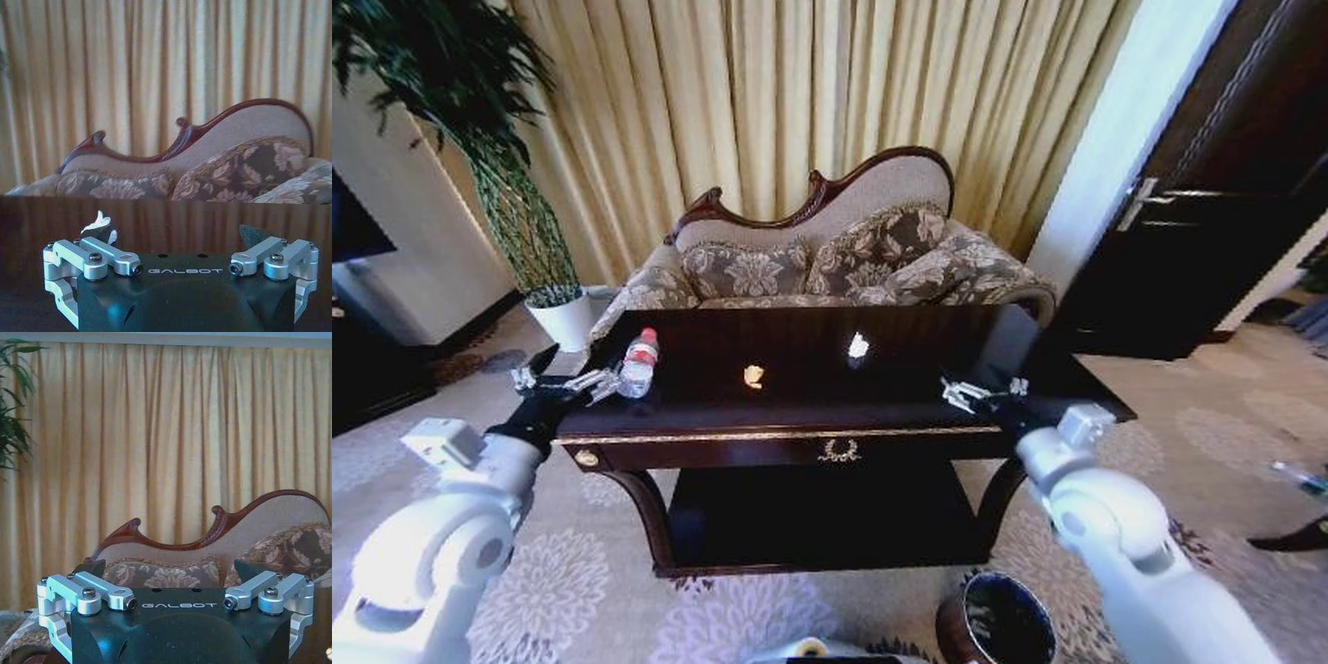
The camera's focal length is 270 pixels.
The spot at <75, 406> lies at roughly 7.6 ft from the camera.
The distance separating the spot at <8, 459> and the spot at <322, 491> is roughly 9.0 ft.
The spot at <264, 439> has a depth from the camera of 8.2 ft.
